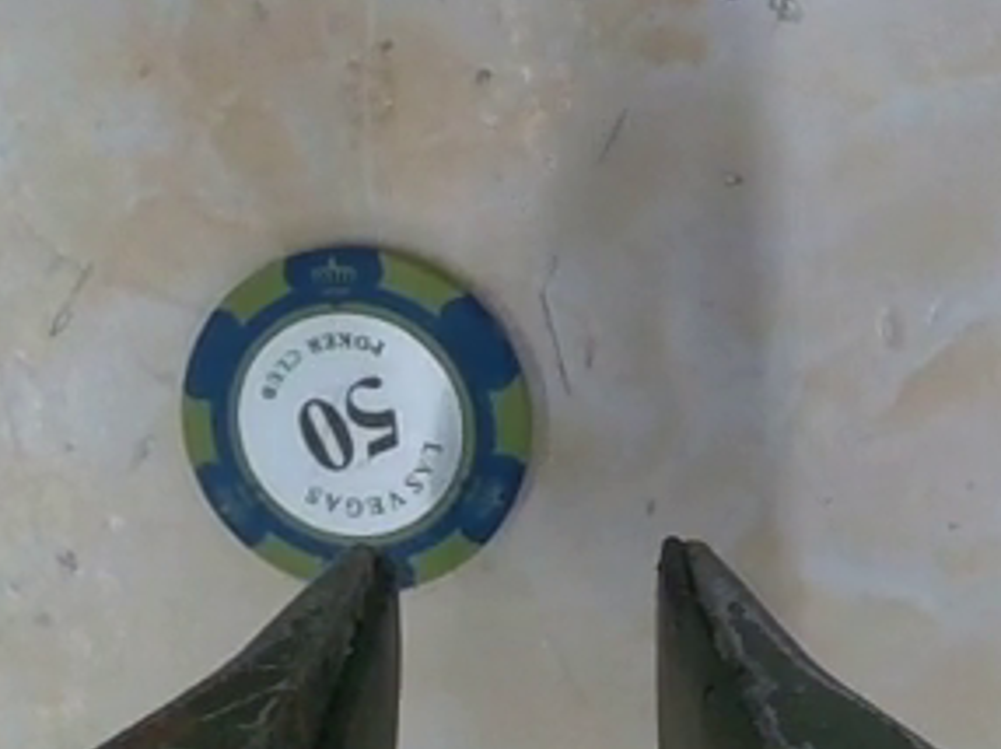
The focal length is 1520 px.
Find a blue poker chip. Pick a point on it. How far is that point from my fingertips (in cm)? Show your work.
Where the fingertips would meet: pixel (527, 572), depth ≈ 14.9 cm
Blue poker chip: pixel (355, 379), depth ≈ 17.0 cm
Forward = object depth - fingertip depth = 17.0 - 14.9 = 2.1 cm
Right of the fingertips ≈ -2.0 cm
Down from the fingertips ≈ -1.9 cm
Straight-line distance = √(forward² + right² + down²) = √(2.1² + (-2.0)² + (-1.9)²) = 3.5 cm
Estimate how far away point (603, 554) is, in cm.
17.1
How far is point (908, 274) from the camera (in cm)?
15.9
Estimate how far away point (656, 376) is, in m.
0.165
